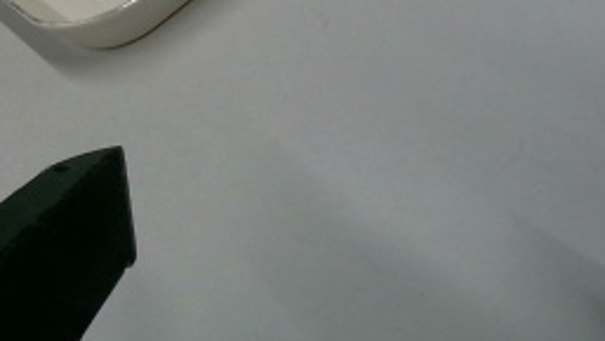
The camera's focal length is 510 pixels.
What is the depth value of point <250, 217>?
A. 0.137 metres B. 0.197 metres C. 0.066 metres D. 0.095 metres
A
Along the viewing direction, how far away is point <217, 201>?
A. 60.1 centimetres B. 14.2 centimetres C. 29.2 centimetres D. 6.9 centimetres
B
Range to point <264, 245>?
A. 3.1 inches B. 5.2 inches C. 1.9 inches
B
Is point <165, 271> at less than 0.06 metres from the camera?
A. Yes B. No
B
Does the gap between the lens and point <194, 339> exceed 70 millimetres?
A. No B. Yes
B
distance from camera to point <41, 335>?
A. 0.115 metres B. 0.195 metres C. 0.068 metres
C
